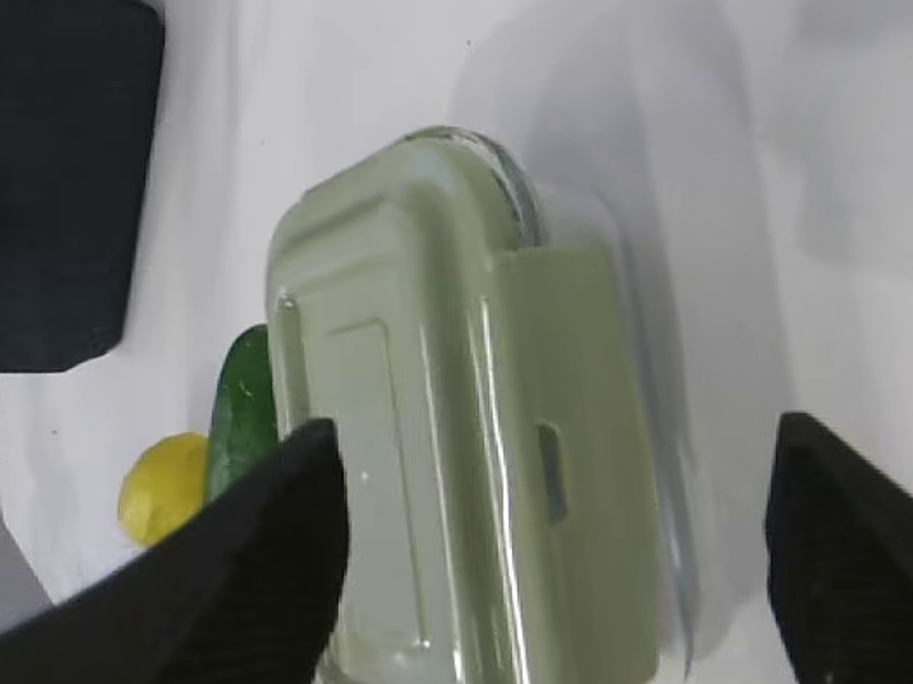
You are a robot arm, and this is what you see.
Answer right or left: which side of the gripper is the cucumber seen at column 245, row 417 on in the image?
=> Left.
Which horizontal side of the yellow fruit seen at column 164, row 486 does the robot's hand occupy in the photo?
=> Right.
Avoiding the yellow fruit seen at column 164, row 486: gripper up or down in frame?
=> Up.
